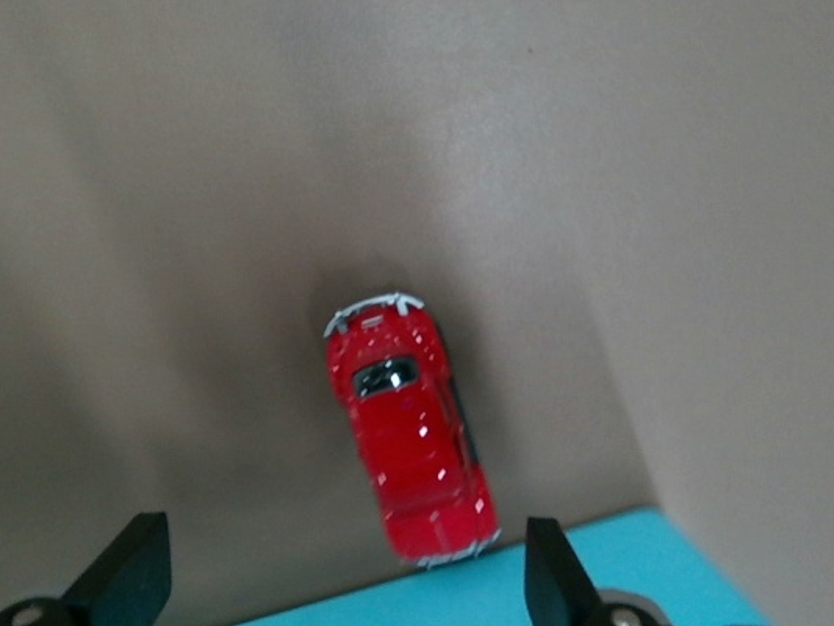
Q: How long is the car from one end to the other? I need it in centimeters.
A: 10.7 centimetres
Q: Could a parallel gripper set to 2.2 centimetres close around the car? (yes/no)
A: no
